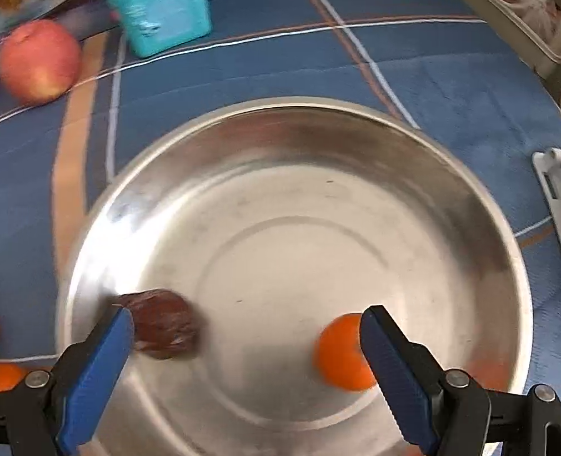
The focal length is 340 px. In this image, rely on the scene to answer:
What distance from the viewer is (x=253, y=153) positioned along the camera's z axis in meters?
0.188

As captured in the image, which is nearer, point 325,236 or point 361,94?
point 325,236

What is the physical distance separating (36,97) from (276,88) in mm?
195

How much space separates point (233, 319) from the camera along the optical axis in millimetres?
163

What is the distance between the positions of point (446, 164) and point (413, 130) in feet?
0.085

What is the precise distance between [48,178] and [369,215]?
0.677 feet

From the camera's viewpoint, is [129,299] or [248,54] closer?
[129,299]

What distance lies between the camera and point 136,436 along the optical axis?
4.99 inches

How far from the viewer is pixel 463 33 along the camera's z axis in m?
0.257

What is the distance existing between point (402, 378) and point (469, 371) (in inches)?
3.78

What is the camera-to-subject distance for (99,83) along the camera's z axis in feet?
0.748

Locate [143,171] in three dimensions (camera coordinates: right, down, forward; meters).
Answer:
(-0.070, -0.029, 0.163)

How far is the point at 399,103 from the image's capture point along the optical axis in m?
0.216

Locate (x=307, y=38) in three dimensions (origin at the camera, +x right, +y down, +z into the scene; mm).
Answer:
(25, -152, 245)

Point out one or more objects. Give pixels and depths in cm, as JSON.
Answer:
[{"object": "dark brown fruit", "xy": [163, 322], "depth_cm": 13.7}, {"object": "steel bowl", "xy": [301, 148], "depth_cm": 18.9}, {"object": "orange", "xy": [339, 360], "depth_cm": 13.0}]

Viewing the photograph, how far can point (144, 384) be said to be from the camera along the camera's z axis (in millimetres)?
146

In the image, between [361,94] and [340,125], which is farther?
[361,94]

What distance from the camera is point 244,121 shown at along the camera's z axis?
17.7cm
